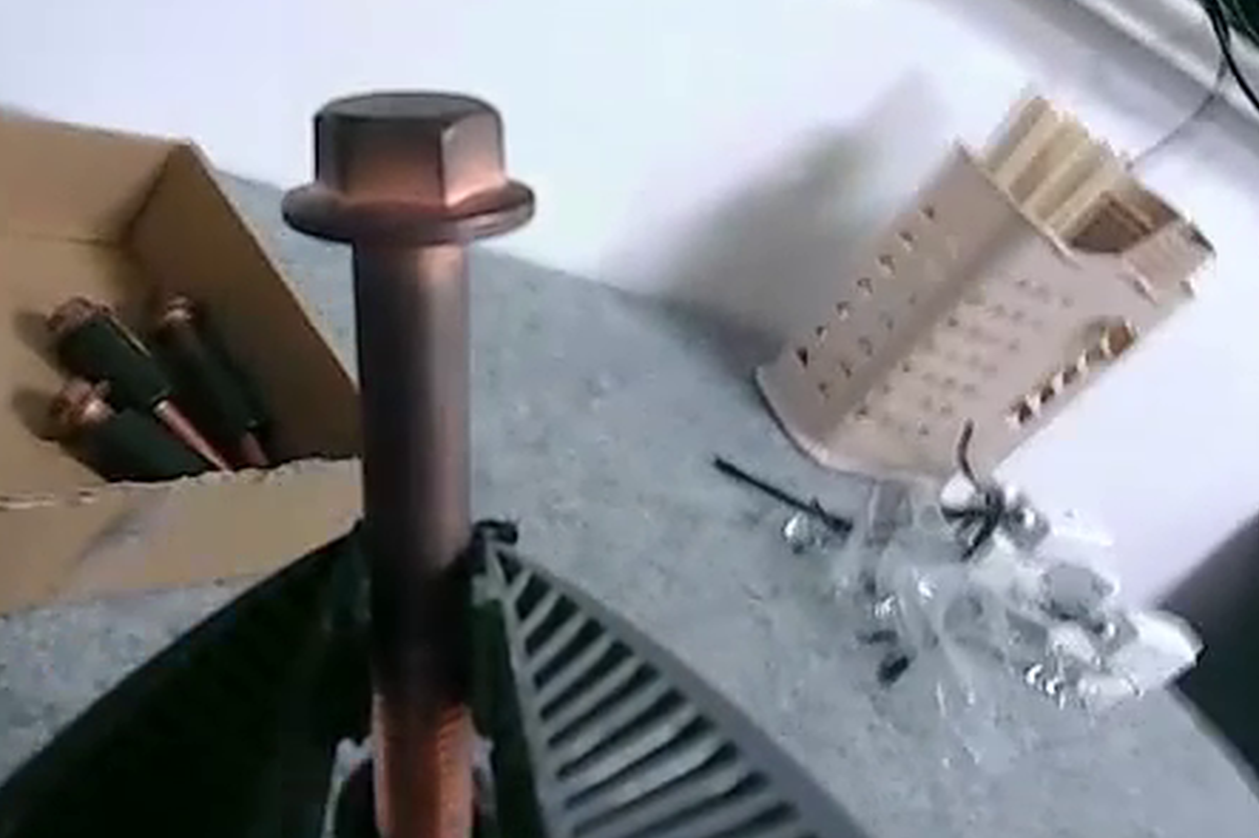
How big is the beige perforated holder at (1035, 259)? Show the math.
Actual size ~ 20.1 cm
Edges: (844, 467), (1123, 168)
Size in the image = sqrt((1123 - 844)**2 + (467 - 168)**2) = 409 px
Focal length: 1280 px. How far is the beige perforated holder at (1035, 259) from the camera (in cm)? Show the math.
Distance from the camera = focal length * actual size / size in the image = 1280 * 20.1 / 409 = 62.9 cm
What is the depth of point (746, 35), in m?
0.59
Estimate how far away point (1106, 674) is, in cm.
62.1
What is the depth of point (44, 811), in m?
0.09
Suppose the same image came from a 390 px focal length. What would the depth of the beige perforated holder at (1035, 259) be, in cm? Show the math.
Distance from the camera = focal length * actual size / size in the image = 390 * 20.1 / 409 = 19.2 cm
